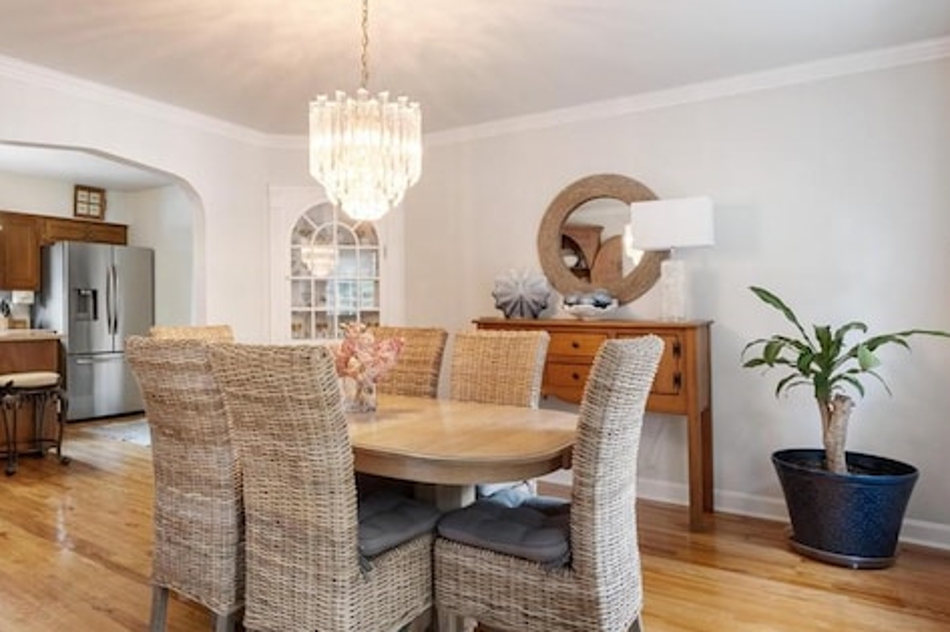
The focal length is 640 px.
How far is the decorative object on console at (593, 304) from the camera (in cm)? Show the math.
Endpoints: (562, 307), (618, 302)
Real span ≈ 33.5 cm
Span in the image = √((618 − 562)² + (307 − 302)²) = 56 px
Distance from the camera = focal length × real span ÷ span in the image = 640 × 33.5 ÷ 56 = 382.9 cm
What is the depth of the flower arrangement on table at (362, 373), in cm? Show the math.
Endpoints: (374, 329), (345, 403)
Real span ≈ 30.0 cm
Span in the image = √((374 − 345)² + (403 − 329)²) = 79 px
Distance from the camera = focal length × real span ÷ span in the image = 640 × 30.0 ÷ 79 = 243.0 cm
